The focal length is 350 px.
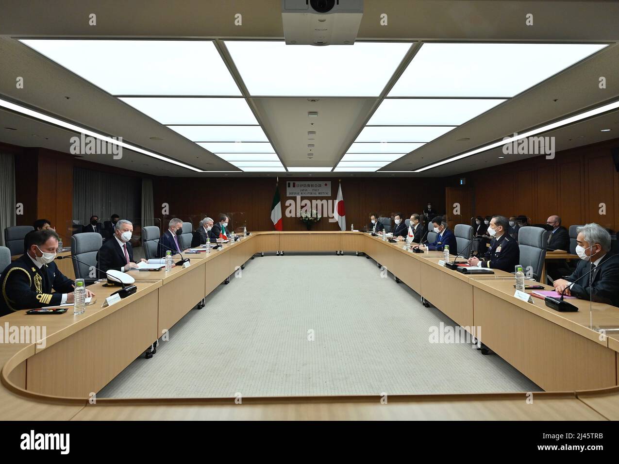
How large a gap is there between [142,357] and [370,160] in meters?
7.24

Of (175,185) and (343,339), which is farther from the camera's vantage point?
(175,185)

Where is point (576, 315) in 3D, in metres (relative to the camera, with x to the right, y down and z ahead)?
(1.59, 0.50, 2.10)

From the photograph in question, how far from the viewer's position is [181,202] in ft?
45.3

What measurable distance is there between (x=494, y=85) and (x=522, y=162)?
7066 millimetres

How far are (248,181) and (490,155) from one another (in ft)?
28.1

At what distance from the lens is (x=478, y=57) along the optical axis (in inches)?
117

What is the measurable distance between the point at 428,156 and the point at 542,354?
6.93m

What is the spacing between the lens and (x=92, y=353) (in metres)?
2.26

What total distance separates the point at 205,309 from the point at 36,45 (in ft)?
11.1

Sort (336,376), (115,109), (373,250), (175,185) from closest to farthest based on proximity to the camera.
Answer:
(336,376) → (115,109) → (373,250) → (175,185)

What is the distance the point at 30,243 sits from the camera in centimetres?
247

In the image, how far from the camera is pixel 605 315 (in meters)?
2.01

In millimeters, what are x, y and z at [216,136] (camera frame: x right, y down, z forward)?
(-1598, -1644, 6112)

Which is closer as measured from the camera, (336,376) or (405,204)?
(336,376)

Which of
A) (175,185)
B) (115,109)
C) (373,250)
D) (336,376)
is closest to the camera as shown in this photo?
(336,376)

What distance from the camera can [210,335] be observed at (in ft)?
12.5

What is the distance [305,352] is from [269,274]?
4330 mm

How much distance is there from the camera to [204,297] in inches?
201

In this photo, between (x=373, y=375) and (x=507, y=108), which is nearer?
(x=373, y=375)

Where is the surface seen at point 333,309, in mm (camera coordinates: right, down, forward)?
(326, 1045, 4736)

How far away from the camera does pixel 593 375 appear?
73.0 inches

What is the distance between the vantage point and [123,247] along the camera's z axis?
4029 mm
